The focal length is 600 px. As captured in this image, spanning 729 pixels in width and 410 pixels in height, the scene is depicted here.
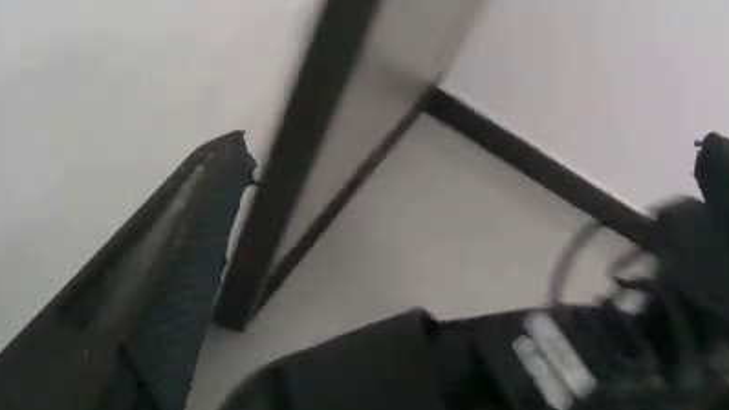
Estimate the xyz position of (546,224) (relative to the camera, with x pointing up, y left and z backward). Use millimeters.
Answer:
(-38, -377, -1203)

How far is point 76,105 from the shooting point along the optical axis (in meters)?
0.20

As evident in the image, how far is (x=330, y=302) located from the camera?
915 mm

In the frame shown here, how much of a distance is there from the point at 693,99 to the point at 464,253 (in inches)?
19.63

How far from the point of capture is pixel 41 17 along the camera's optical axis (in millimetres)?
175

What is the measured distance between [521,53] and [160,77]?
0.95 m

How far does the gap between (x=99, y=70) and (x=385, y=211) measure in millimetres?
868

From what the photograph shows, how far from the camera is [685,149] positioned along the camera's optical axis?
1.05 metres

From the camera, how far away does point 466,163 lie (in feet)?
4.00

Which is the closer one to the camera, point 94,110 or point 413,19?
point 94,110

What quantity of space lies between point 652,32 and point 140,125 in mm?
966

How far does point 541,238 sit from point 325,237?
0.46m

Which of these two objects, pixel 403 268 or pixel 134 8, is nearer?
pixel 134 8

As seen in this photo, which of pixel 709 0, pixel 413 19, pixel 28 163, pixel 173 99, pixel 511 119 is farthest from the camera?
pixel 511 119

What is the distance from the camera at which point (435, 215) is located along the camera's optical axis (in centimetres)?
110.1

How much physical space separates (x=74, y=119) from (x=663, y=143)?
43.29 inches

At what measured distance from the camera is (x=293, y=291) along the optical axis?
90.4 centimetres

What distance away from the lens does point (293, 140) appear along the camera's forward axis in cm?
47.5

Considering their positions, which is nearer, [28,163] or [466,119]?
[28,163]

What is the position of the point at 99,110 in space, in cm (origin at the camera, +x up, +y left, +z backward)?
(3.3, 9.1, -21.6)

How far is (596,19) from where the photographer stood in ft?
3.25

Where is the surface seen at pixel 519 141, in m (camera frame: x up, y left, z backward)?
(0.131, -0.317, -1.191)

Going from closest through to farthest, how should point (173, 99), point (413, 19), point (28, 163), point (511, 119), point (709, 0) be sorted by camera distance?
1. point (28, 163)
2. point (173, 99)
3. point (413, 19)
4. point (709, 0)
5. point (511, 119)
